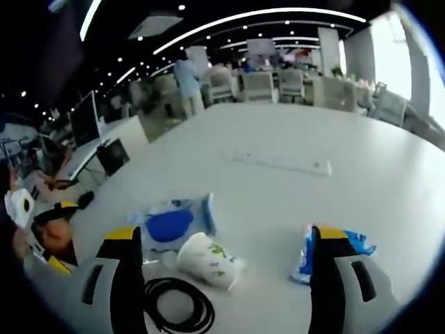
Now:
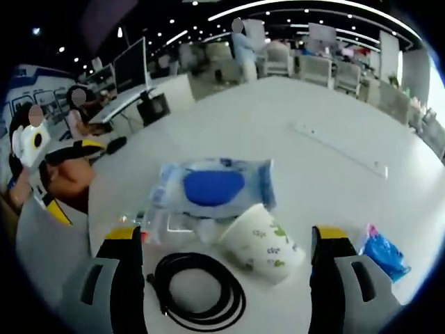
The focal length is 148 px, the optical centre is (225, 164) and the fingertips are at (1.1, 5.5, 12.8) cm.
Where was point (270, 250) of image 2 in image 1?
[210, 264]
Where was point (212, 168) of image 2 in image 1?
[166, 210]
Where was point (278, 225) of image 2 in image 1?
[217, 246]
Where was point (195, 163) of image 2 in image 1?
[153, 208]
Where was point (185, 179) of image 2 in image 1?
[147, 223]
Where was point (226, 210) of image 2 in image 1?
[181, 241]
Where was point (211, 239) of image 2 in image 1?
[175, 265]
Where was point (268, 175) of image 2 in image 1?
[207, 207]
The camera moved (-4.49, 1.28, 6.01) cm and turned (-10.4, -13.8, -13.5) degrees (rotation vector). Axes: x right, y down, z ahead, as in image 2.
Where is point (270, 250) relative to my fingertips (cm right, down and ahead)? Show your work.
In image 1: (210, 264)
Lens distortion: too large to triangulate
Depth ≈ 11.7 cm
Right of the camera ≈ 4.2 cm
Down from the camera ≈ 8.0 cm
From the fingertips = (right, down, depth) - fingertips = (4.2, 8.0, 11.7) - (1.1, 5.5, 12.8) = (3.1, 2.5, -1.1) cm
If I closed now, would that point be between the fingertips? no
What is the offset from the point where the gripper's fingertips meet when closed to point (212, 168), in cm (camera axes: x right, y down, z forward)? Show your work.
In image 1: (166, 210)
Lens distortion: too large to triangulate
Depth ≈ 28.1 cm
Right of the camera = (x - centre x) × depth / focal length = (212 - 225) × 28.1 / 148 = -2.5 cm
Down from the camera = (y - centre y) × depth / focal length = (168 - 164) × 28.1 / 148 = 0.8 cm
From the fingertips = (right, down, depth) - fingertips = (-2.5, 0.8, 28.1) - (1.1, 5.5, 12.8) = (-3.6, -4.7, 15.3) cm
If I closed now, would that point be between the fingertips? no
